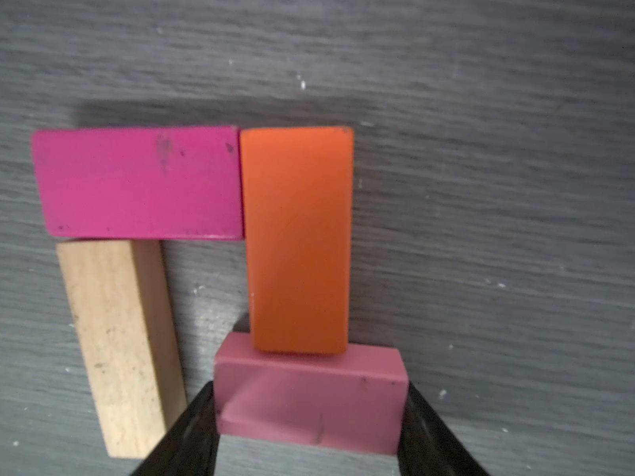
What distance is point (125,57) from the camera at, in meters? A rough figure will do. Estimated at 0.08 m.
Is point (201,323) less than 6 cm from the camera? No.
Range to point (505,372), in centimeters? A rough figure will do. Its depth is about 9 cm.
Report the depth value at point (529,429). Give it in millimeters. Point (529,429) sits about 97 mm away.
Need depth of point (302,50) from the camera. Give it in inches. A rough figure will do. Around 3 in.
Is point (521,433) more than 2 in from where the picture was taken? Yes.
